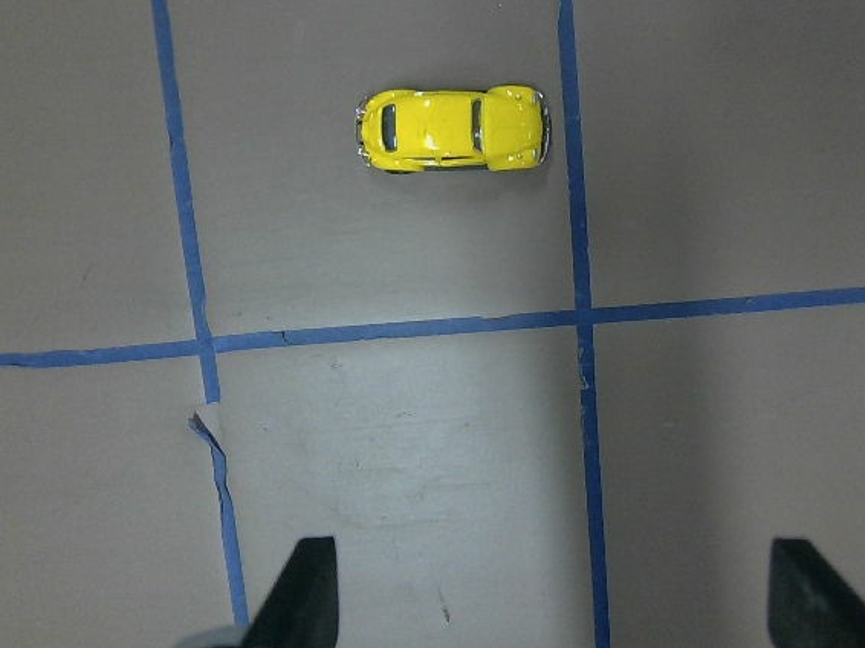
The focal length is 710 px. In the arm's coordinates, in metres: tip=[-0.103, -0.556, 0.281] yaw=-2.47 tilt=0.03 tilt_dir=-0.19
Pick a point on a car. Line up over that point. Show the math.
Car: pixel (413, 130)
Going straight down, the gripper lands at: (525, 348)
Offset right in the picture ~ -0.061 m
Offset up in the picture ~ 0.133 m
Picture right, in the arm's axes = (cos(yaw), sin(yaw)) = (cos(-2.47), sin(-2.47)) = (-0.783, -0.622)
Picture up, in the arm's axes = (-sin(yaw), cos(yaw)) = (0.622, -0.783)
Move = offset right * picture right + offset up * picture up = -0.061 * (-0.783, -0.622) + 0.133 * (0.622, -0.783) = (0.130, -0.066) m
Goal = tip + move = (-0.103, -0.556) + (0.130, -0.066) = (0.027, -0.622) m
Length of the move = sqrt(0.130**2 + (-0.066)**2) = 0.146 m
Lined up to begin with (within 0.02 m)? 0.146 >= 0.02, so no
